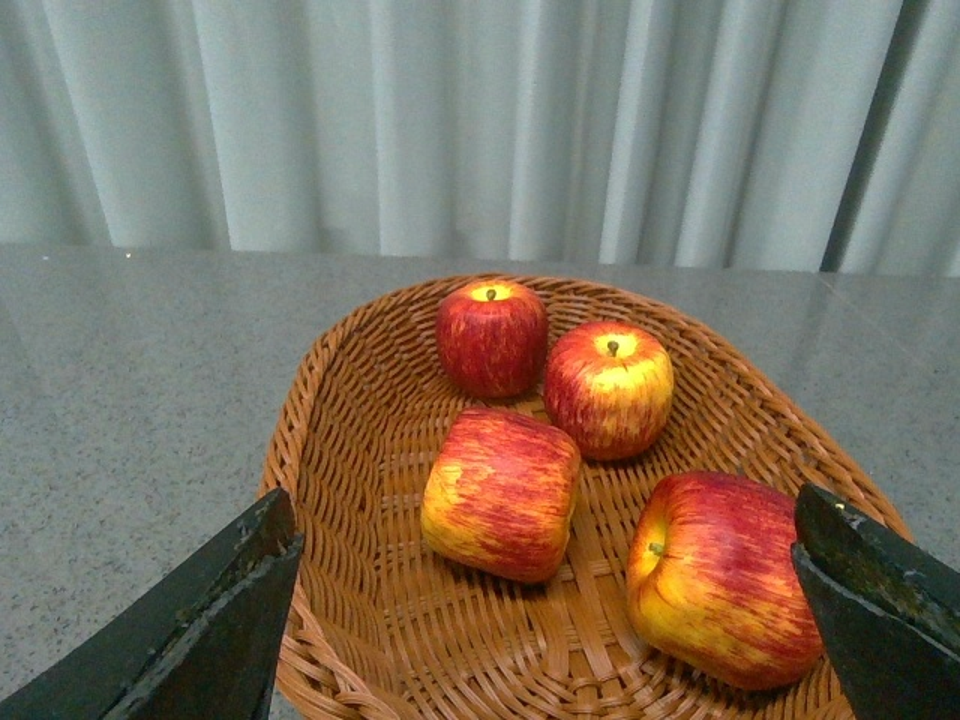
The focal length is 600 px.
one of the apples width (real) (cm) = 5.7
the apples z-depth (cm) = 22.3
